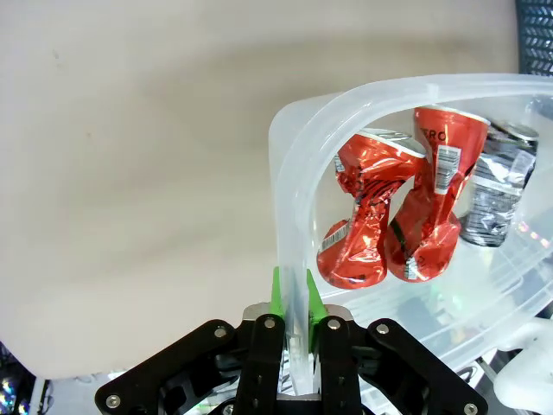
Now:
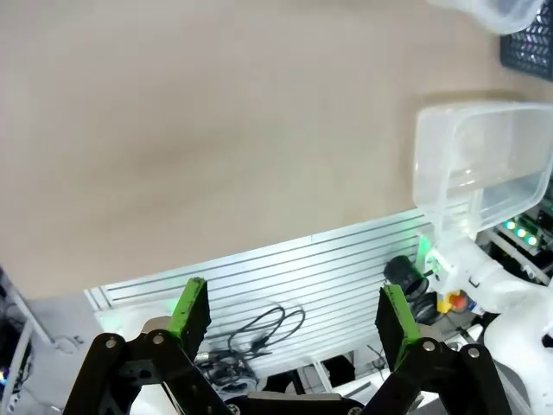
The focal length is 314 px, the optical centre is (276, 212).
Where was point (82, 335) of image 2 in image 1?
hidden
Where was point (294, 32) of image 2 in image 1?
[283, 114]
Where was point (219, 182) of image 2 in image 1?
[215, 282]
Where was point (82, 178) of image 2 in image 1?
[72, 286]
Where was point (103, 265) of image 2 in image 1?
[108, 355]
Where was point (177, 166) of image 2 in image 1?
[168, 271]
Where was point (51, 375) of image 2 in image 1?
[71, 403]
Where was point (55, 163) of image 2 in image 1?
[43, 272]
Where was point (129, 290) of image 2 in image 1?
hidden
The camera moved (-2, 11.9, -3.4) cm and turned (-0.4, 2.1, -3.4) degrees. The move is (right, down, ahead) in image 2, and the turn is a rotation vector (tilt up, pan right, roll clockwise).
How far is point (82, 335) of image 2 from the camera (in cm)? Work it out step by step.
In image 1: hidden, so can't triangulate
Depth ≈ 153.3 cm
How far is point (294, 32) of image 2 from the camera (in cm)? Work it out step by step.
In image 1: (283, 114)
Lens distortion: too large to triangulate
Depth ≈ 33.9 cm
